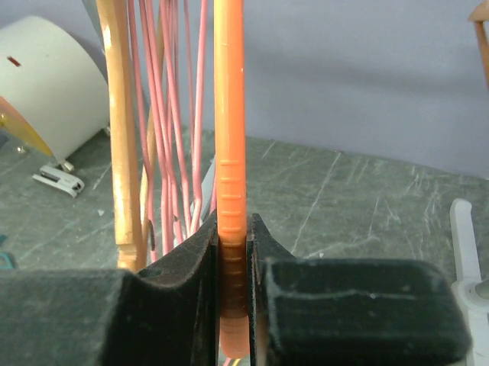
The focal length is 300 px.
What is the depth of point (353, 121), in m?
0.621
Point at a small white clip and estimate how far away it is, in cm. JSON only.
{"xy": [58, 179], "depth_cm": 62.2}
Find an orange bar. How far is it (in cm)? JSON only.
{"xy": [237, 312], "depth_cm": 11.3}
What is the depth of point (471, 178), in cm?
64.2
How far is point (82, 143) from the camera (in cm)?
64.0
